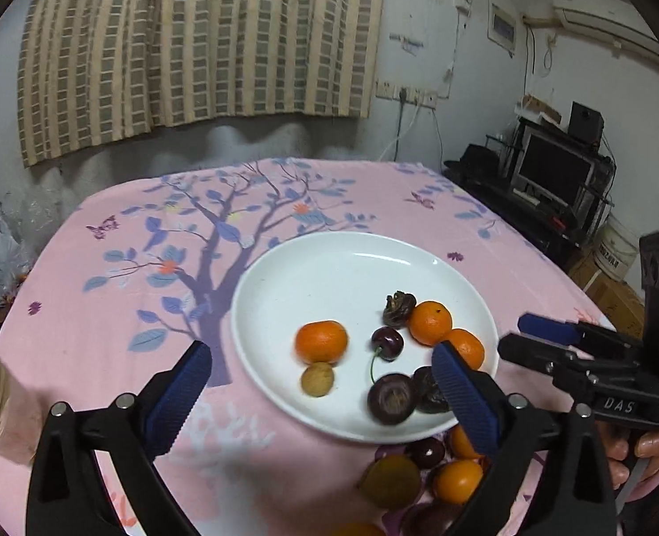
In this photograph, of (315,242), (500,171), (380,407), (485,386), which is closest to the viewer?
(485,386)

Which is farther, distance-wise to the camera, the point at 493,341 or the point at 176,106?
the point at 176,106

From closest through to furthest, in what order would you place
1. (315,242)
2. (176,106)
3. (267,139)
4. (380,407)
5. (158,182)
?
(380,407)
(315,242)
(158,182)
(176,106)
(267,139)

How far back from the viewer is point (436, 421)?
16.6 cm

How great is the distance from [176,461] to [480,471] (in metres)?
0.22

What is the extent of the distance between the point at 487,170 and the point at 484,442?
131.7 cm

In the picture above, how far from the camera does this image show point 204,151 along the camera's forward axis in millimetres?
882

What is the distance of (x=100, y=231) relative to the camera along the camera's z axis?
1.086 feet

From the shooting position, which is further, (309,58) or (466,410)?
(309,58)

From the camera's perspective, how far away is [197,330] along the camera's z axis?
23.5 centimetres

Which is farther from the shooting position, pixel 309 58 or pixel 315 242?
pixel 309 58

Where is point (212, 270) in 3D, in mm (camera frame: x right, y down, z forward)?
(-138, 3, 303)

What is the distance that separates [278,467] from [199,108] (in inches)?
36.47

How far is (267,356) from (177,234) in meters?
0.25

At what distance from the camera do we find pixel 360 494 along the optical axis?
0.14 meters

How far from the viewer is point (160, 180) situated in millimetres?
498

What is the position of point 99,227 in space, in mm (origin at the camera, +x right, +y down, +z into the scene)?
(-394, -70, 340)

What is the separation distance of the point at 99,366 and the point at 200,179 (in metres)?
0.44

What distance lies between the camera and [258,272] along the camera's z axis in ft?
0.89

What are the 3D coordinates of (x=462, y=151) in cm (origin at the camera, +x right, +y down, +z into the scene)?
(71.5, -62.2, 124.5)

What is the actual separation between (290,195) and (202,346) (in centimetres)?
40.7

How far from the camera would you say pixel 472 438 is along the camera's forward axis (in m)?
0.07

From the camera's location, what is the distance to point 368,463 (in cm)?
16.0
